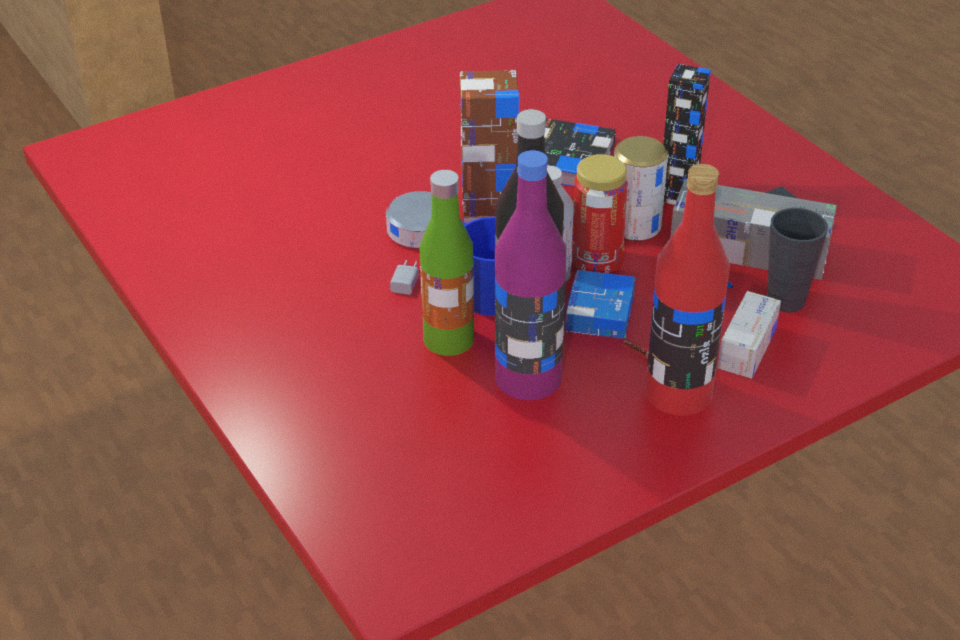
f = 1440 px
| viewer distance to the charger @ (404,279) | 1.76 metres |
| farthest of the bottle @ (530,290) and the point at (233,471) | the point at (233,471) |
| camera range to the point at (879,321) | 1.72 metres |
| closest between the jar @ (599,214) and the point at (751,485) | the jar @ (599,214) |
